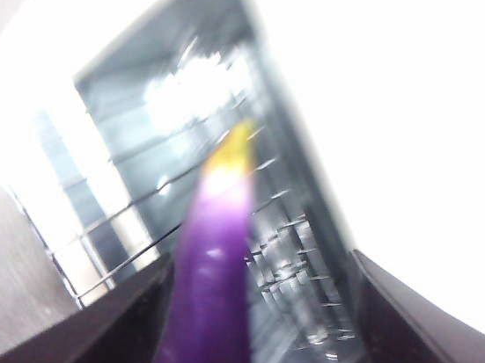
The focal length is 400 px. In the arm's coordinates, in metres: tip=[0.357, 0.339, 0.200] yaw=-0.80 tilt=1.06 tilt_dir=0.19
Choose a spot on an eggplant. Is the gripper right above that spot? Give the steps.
Eggplant: at (208, 286)
Going straight down, the gripper lands at: (53, 307)
Offset right in the image ≈ 0.023 m
Offset up in the image ≈ 0.002 m
Image right, in the arm's axes = (cos(yaw), sin(yaw)) = (cos(-0.80), sin(-0.80)) = (0.697, -0.717)
Image up, in the arm's axes = (-sin(yaw), cos(yaw)) = (0.717, 0.697)
Move = offset right · image right + offset up · image up = 0.023 · (0.697, -0.717) + 0.002 · (0.717, 0.697) = (0.017, -0.015) m
New position = tip + move = (0.357, 0.339) + (0.017, -0.015) = (0.374, 0.324) m
Distance to move = √(0.017² + (-0.015)²) = 0.023 m
Lined up (within 0.02 m)? 0.023 ≥ 0.02, so no
